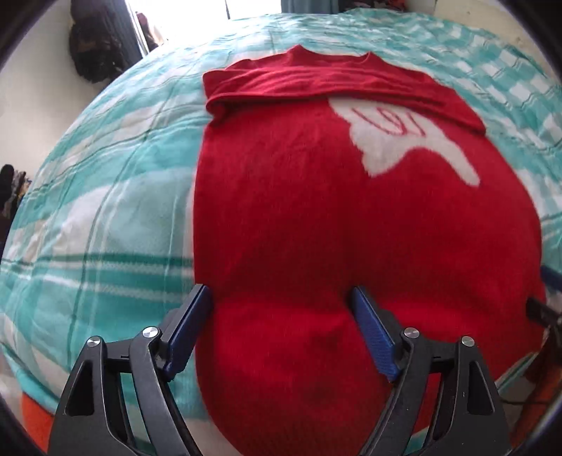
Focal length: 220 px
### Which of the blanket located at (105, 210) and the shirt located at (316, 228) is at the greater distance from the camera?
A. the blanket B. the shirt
A

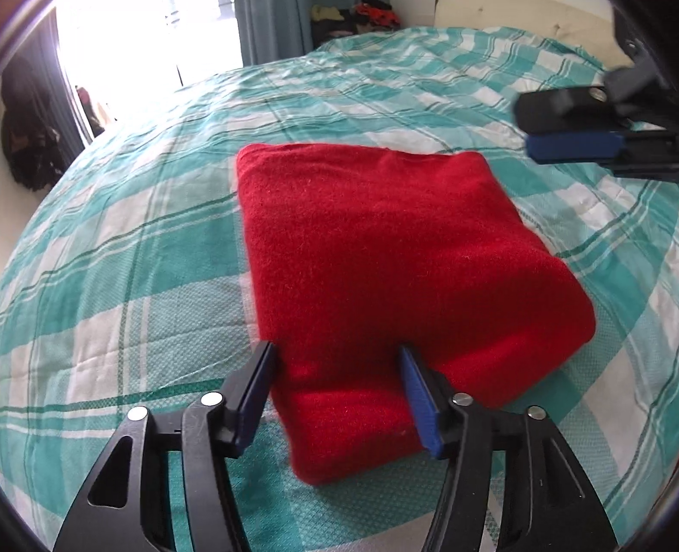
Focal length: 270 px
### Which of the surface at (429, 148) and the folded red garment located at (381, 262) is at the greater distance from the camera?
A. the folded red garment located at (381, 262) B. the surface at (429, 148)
B

